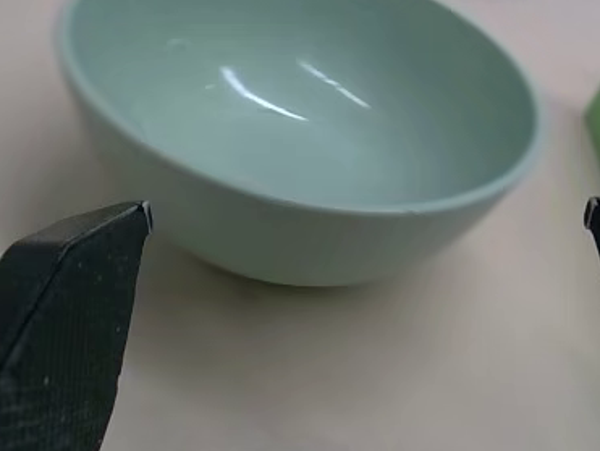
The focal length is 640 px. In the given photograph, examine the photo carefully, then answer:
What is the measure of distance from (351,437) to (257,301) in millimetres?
45

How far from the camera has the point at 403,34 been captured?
22.2cm

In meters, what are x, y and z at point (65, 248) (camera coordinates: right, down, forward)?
(-0.027, 0.003, 0.075)

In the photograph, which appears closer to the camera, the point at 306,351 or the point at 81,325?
the point at 81,325

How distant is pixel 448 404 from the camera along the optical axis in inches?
6.70

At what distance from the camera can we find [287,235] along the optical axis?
13.6 cm

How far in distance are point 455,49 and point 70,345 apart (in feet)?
0.575

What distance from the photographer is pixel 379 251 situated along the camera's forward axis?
145 mm

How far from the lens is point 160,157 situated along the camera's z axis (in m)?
0.131

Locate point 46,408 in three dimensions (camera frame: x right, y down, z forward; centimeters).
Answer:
(-2.6, 1.9, 6.9)

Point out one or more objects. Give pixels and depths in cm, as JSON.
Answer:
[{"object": "bowl", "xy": [300, 113], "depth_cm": 23.3}]

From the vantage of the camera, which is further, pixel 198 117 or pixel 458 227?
pixel 198 117

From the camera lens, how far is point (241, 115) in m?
0.230

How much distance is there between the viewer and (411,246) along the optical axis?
5.83 inches

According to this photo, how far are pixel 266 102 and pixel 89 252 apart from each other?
0.161 meters

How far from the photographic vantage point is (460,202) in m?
0.137

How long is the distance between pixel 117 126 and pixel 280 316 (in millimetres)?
72

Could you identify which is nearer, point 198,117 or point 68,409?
point 68,409
